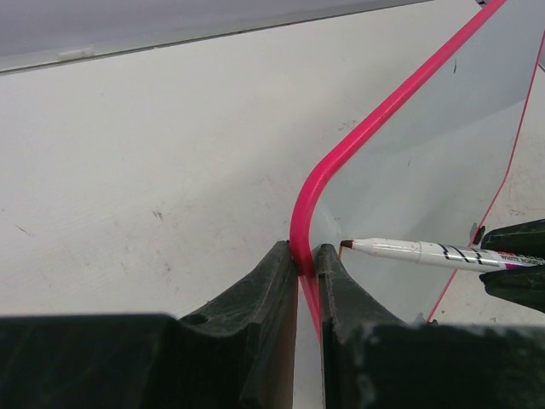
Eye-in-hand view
Camera view: the marker left or right of the gripper?
Options: right | left
=> right
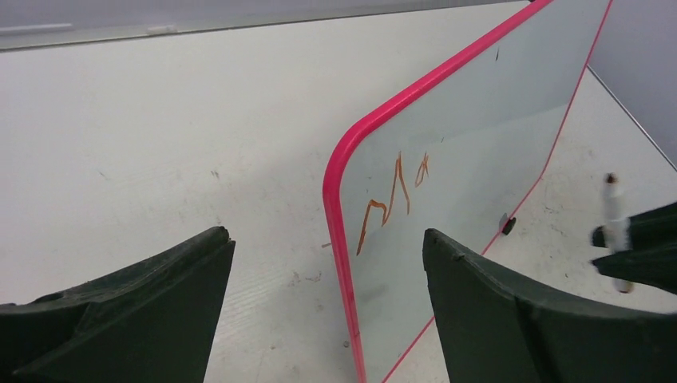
Camera view: the whiteboard at [438, 161] left or right of the gripper?
Options: left | right
=> right
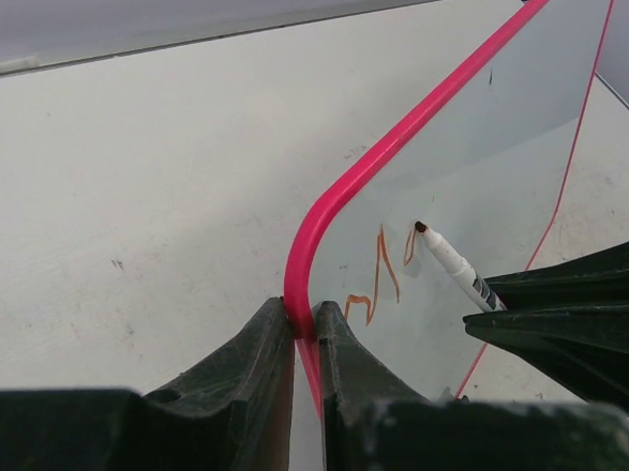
Camera view: the whiteboard at [463, 171] left or right of the gripper?
Options: right | left
=> right
